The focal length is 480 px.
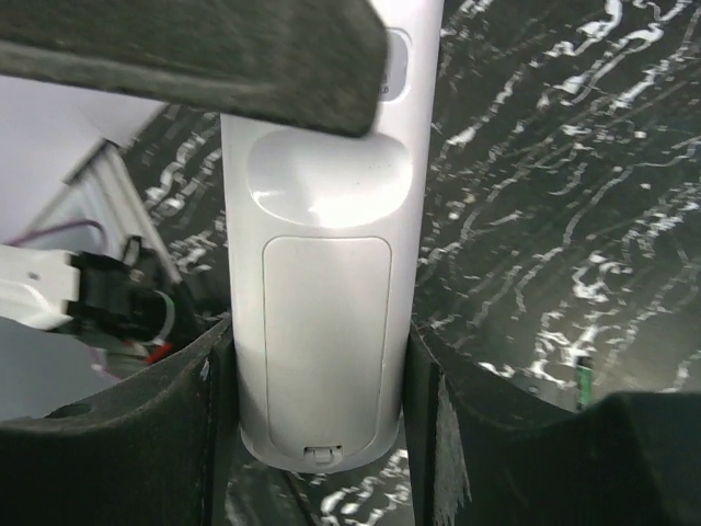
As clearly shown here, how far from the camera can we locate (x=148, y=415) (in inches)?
2.77

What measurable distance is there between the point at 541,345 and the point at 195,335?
375 millimetres

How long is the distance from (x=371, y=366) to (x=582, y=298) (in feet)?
1.113

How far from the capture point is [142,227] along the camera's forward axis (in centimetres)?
63.9

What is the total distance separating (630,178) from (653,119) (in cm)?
5.7

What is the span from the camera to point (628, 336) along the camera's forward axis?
374mm

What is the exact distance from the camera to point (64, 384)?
618 mm

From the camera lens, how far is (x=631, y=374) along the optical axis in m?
0.367

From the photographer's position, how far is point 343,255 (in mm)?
101

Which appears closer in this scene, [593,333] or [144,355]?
[593,333]

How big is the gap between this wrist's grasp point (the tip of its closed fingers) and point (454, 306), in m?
0.307

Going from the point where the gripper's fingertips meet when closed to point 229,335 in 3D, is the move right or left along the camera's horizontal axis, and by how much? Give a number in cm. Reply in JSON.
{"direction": "left", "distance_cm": 2.2}

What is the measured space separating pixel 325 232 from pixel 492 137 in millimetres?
414

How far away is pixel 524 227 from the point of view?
43.1cm

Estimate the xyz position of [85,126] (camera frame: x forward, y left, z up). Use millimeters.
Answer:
(686, 385, 198)

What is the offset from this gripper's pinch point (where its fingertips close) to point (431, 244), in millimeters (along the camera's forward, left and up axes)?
(314, -87, 37)

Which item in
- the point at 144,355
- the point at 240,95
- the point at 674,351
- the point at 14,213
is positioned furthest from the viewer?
the point at 14,213

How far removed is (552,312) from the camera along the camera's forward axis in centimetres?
40.2

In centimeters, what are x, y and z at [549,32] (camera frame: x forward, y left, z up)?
(47.4, -19.9, 23.0)

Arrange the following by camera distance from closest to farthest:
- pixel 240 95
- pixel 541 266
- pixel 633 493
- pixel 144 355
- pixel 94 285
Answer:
pixel 633 493, pixel 240 95, pixel 541 266, pixel 94 285, pixel 144 355

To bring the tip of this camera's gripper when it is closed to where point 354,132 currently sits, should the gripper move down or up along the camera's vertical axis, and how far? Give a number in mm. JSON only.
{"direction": "up", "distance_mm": 36}

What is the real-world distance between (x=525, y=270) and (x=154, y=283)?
0.441m

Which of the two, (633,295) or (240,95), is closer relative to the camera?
(240,95)

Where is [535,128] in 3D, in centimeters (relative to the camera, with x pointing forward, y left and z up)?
(45.3, -17.6, 12.8)

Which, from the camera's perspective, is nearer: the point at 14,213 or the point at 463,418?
the point at 463,418

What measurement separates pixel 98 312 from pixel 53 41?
45.8cm

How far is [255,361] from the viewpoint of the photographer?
0.111 meters
